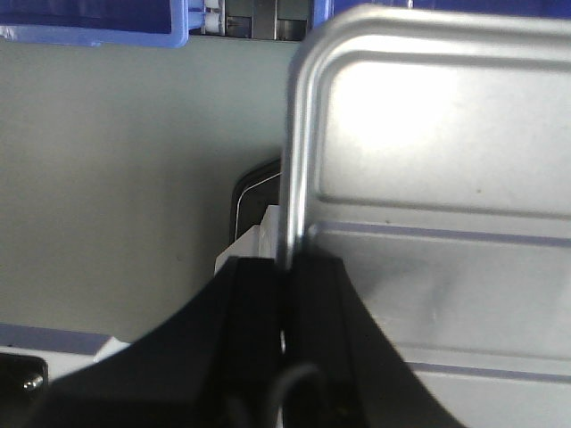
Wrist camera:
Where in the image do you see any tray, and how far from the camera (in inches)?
(428, 178), 4.4 inches
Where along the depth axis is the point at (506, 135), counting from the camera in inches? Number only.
4.6
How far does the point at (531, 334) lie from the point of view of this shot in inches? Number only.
5.0
